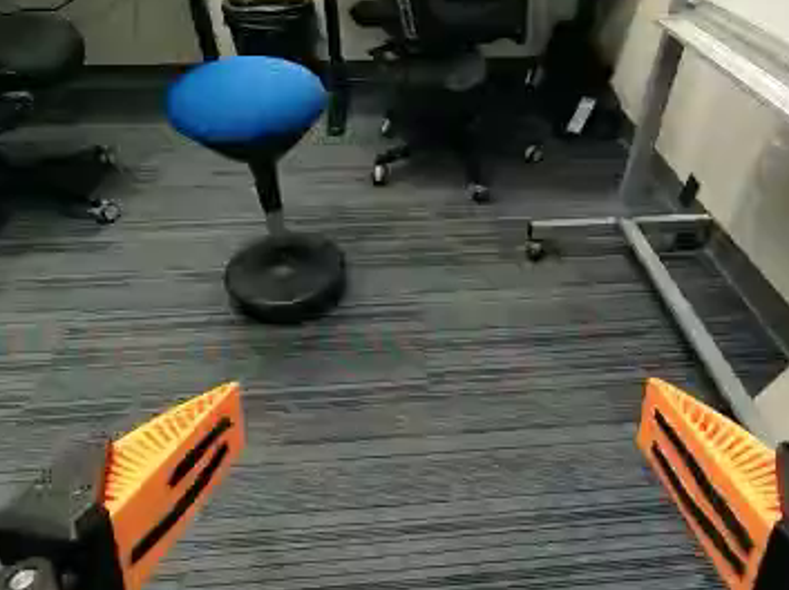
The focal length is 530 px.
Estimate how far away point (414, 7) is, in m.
1.510
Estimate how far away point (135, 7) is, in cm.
235.1
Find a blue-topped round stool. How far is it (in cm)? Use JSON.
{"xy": [244, 101], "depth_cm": 104.4}
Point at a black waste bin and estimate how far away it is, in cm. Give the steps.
Position in the image: (273, 27)
Edges: (231, 32), (318, 32)
Apparent size = 318 - 231 = 87 px
Actual size ≈ 37.1 cm
Depth = focal length × actual size / apparent size = 530 × 37.1 / 87 = 226.0 cm
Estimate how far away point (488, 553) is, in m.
0.964
